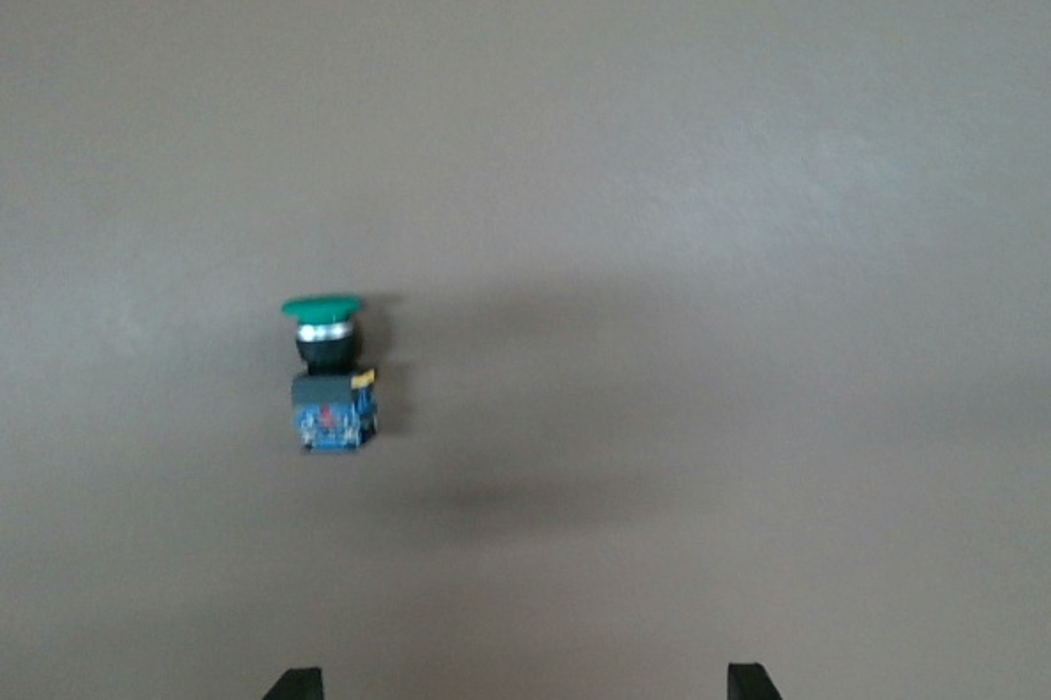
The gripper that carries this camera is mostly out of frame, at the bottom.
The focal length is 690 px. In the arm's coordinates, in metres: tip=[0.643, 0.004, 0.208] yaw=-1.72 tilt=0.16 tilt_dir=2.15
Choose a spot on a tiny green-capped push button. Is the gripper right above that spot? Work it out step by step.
Tiny green-capped push button: pixel (316, 309)
Spot straight below the gripper: (594, 450)
Offset right in the image ≈ -0.137 m
Offset up in the image ≈ 0.078 m
Image right, in the arm's axes = (cos(yaw), sin(yaw)) = (cos(-1.72), sin(-1.72)) = (-0.149, -0.989)
Image up, in the arm's axes = (-sin(yaw), cos(yaw)) = (0.989, -0.149)
Move = offset right * image right + offset up * image up = -0.137 * (-0.149, -0.989) + 0.078 * (0.989, -0.149) = (0.098, 0.124) m
New position = tip + move = (0.643, 0.004) + (0.098, 0.124) = (0.741, 0.128) m
Distance to move = sqrt(0.098^2 + 0.124^2) = 0.158 m
Lined up (within 0.02 m)? 0.158 >= 0.02, so no
